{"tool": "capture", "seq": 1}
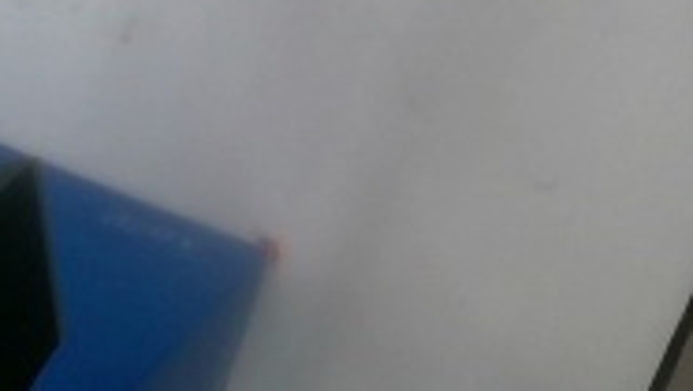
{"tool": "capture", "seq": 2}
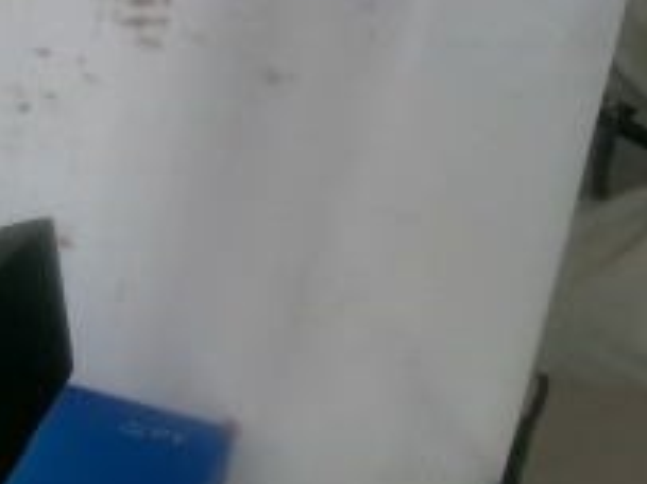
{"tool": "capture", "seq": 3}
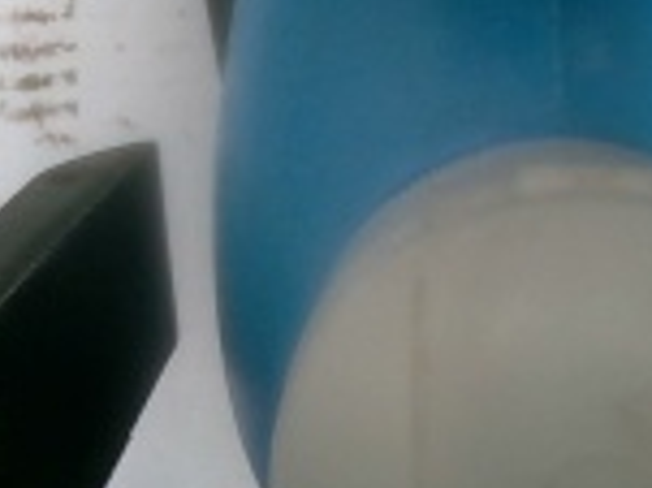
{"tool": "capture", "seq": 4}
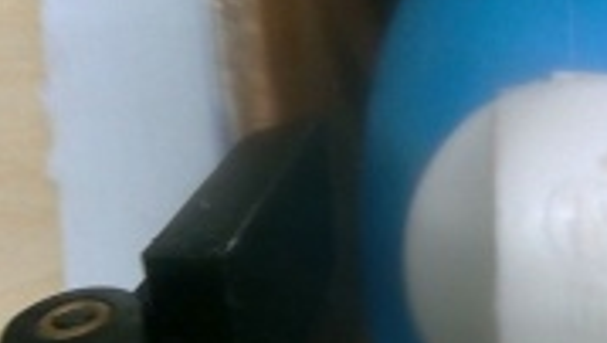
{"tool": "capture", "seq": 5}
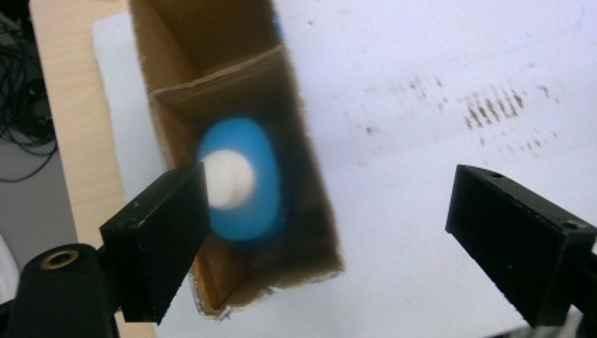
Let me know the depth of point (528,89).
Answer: Roughly 35.9 cm.
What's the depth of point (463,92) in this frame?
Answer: Roughly 36.2 cm.
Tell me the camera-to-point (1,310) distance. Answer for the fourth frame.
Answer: Roughly 32.3 cm.
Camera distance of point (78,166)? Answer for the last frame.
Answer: Roughly 39.6 cm.
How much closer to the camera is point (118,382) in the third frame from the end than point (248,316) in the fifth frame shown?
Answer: 23.2 cm.
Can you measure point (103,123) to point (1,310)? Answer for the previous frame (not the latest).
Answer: Roughly 8.8 cm.
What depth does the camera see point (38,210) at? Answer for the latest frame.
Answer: Roughly 109.6 cm.
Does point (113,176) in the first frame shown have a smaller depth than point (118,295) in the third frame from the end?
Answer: No.
